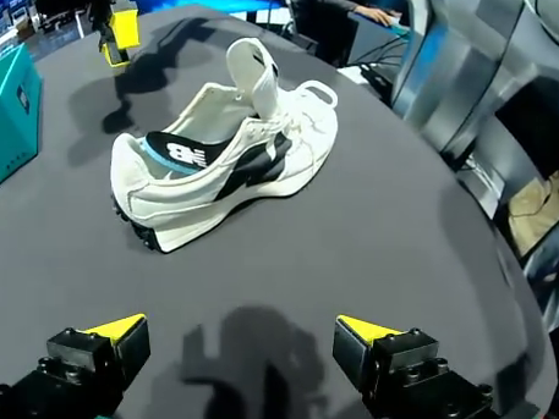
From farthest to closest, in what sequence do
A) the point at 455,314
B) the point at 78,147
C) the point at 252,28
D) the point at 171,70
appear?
the point at 252,28
the point at 171,70
the point at 78,147
the point at 455,314

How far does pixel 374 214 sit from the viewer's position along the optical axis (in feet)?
1.046

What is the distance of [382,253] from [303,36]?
156.7 cm

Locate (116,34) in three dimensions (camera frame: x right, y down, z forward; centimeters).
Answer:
(-15.0, -17.5, 17.1)

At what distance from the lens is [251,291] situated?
24.7 centimetres

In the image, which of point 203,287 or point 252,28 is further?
point 252,28

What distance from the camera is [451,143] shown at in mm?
677

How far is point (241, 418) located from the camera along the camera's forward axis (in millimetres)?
180

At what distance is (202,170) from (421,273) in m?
0.280

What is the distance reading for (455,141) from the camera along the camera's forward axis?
663 mm

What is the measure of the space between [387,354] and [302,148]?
9.82 inches

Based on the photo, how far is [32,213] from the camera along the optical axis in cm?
23.9

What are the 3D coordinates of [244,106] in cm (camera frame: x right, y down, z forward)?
(-3.6, -11.2, 26.3)

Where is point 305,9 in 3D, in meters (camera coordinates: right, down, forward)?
(0.190, -1.217, 1.217)

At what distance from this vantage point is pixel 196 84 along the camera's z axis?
41.0cm

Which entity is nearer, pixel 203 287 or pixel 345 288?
pixel 203 287

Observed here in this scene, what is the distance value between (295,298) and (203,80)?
15.81 inches

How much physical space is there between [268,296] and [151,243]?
0.132 m

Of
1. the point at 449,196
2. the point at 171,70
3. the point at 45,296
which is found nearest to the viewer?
the point at 45,296

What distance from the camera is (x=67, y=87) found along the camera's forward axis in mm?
390

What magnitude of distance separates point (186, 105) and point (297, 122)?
206 mm

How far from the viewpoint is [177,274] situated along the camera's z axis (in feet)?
0.797

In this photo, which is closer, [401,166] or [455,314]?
[455,314]
